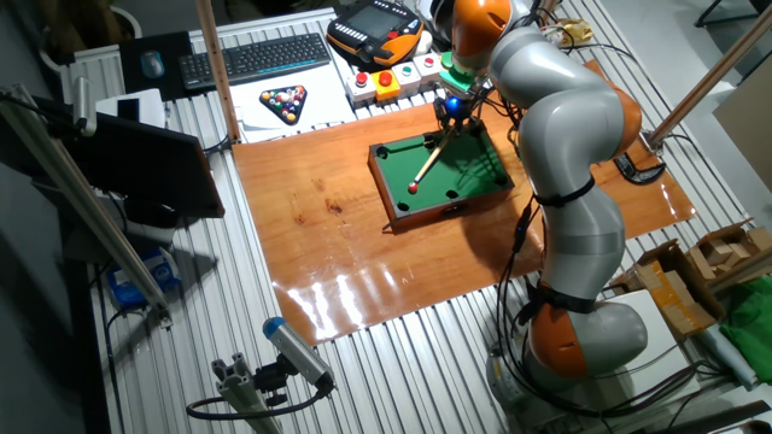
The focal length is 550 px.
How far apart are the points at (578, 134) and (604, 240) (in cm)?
18.9
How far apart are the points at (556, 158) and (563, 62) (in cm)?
22.2
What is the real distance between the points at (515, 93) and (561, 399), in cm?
63.7
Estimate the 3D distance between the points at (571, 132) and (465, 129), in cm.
57.5
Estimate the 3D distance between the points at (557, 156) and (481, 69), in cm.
44.7
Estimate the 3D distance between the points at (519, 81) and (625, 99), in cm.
19.1
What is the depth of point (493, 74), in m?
1.08
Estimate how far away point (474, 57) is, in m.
1.24
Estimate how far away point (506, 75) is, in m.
1.05
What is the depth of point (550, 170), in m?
0.91
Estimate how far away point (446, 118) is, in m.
1.46
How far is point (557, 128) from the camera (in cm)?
89.3
